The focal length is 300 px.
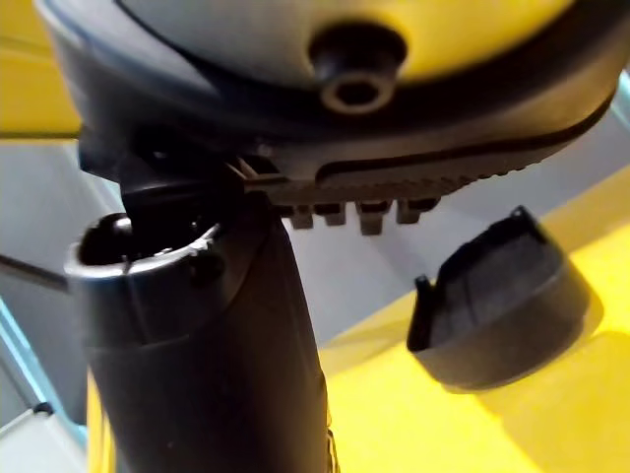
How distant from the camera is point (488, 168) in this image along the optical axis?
65 mm

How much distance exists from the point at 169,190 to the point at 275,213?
2.3 cm

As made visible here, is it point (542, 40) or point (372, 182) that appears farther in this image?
point (372, 182)

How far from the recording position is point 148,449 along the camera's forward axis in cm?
5.5

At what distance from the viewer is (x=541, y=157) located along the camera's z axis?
0.06 meters

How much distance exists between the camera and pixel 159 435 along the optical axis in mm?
55

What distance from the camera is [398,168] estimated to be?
0.214ft

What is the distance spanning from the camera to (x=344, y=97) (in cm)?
5.0

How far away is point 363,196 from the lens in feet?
0.26

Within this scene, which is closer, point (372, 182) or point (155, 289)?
point (155, 289)

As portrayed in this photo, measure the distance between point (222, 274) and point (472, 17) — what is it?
5.7 centimetres

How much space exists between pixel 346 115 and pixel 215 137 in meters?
0.03

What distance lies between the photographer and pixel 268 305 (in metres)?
0.06

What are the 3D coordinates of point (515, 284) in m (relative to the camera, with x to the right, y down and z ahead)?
(0.099, 0.022, 0.152)

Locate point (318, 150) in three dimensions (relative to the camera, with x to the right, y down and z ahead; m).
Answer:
(-0.001, -0.018, 0.058)

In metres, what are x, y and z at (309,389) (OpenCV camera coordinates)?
(-0.003, 0.036, 0.072)

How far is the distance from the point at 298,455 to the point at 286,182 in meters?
0.06

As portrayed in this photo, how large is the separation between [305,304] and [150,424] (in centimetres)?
4.0

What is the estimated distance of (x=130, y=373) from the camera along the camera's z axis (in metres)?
0.05

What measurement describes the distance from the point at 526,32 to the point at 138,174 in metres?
0.07
